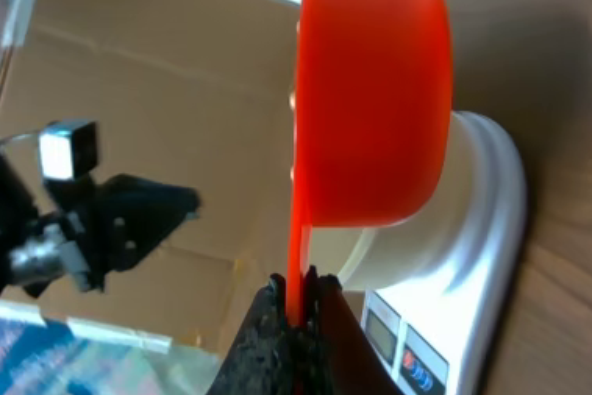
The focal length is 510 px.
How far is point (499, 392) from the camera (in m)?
0.297
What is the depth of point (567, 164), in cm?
29.7
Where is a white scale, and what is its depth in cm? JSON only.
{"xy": [428, 322], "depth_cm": 34.8}
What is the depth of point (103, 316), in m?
1.126
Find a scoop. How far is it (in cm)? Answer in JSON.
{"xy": [375, 64], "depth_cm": 8.4}
